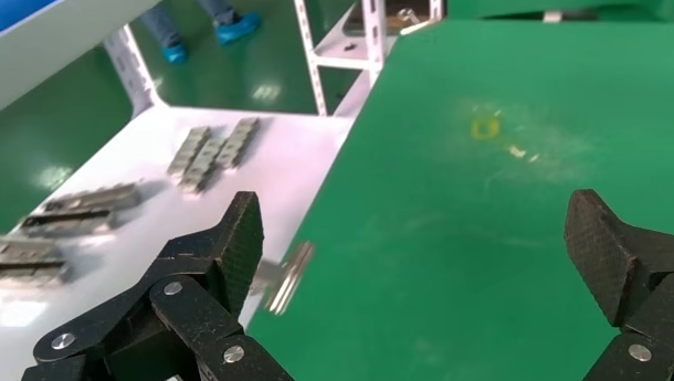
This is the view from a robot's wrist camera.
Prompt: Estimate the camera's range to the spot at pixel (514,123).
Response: 54.5 centimetres

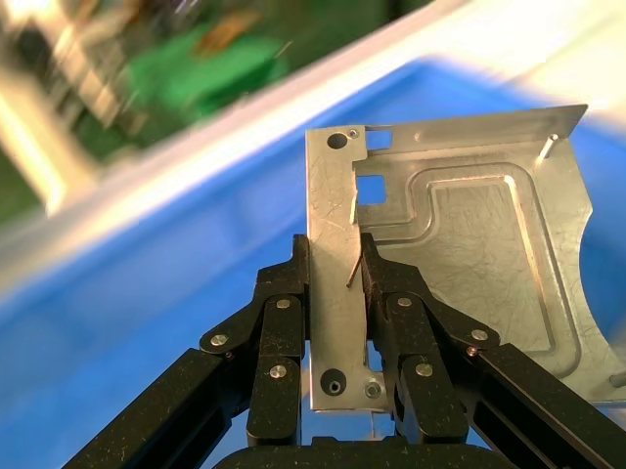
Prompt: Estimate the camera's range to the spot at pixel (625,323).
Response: 26.2 centimetres

